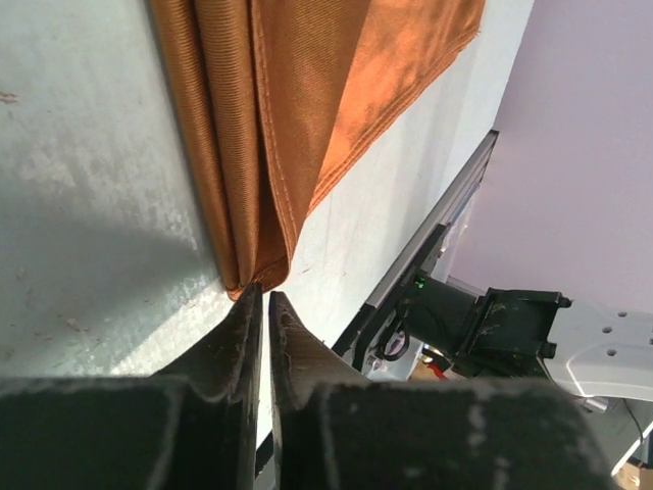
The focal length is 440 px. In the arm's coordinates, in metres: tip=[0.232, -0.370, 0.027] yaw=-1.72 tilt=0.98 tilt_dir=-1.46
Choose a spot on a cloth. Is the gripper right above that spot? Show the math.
Cloth: pixel (298, 74)
Going straight down, the gripper lands at: (227, 280)
Offset right in the picture ≈ 0.029 m
Offset up in the picture ≈ 0.066 m
Picture right, in the arm's axes = (cos(yaw), sin(yaw)) = (cos(-1.72), sin(-1.72)) = (-0.149, -0.989)
Picture up, in the arm's axes = (-sin(yaw), cos(yaw)) = (0.989, -0.149)
Move = offset right × picture right + offset up × picture up = 0.029 × (-0.149, -0.989) + 0.066 × (0.989, -0.149) = (0.061, -0.039) m
New position = tip + move = (0.232, -0.370) + (0.061, -0.039) = (0.293, -0.409) m
Length of the move = √(0.061² + (-0.039)²) = 0.072 m
Lined up (within 0.02 m)? 0.072 ≥ 0.02, so no
